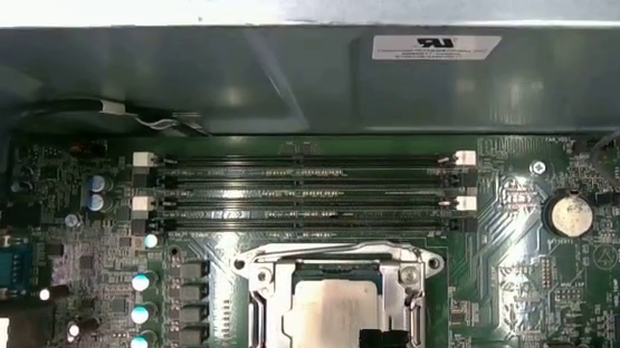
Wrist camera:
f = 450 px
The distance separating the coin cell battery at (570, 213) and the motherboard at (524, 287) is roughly 4.2 cm.
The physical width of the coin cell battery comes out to 2.4 cm.
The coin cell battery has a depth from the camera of 21.1 cm.
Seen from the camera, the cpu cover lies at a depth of 21.1 cm.
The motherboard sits 21.5 cm from the camera.
